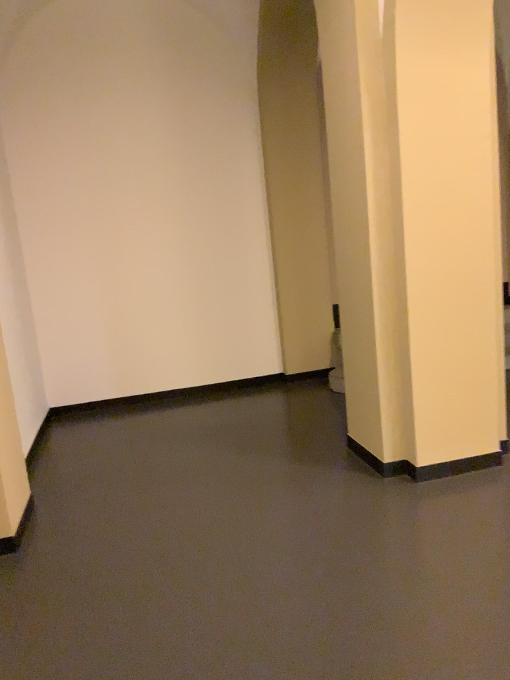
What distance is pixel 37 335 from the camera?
4895mm

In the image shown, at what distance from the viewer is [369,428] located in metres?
3.44

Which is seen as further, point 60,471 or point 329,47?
point 60,471

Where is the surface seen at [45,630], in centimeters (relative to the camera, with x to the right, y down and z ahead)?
(-82, 114, 223)

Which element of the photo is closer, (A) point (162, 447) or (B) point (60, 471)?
(B) point (60, 471)

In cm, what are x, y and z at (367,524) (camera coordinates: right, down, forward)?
(55, 91, 281)

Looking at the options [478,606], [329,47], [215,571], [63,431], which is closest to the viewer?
[478,606]

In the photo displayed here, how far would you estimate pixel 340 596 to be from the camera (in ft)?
7.45

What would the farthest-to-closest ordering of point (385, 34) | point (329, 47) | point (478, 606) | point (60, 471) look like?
point (60, 471)
point (329, 47)
point (385, 34)
point (478, 606)

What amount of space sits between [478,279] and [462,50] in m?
1.18

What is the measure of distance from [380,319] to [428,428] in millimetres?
664

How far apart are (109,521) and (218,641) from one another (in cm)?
121

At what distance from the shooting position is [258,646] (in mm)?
2051

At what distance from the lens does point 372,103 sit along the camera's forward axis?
9.81 feet

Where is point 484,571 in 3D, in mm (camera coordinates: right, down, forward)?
(938, 950, 2331)

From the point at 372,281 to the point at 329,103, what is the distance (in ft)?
3.32

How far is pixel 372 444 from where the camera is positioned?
3.45m

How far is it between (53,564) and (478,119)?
3109mm

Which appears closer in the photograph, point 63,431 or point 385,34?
point 385,34

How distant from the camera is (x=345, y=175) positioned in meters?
3.24

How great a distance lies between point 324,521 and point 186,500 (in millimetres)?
845

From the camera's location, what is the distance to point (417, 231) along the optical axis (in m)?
3.00

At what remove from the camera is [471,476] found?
3224 millimetres
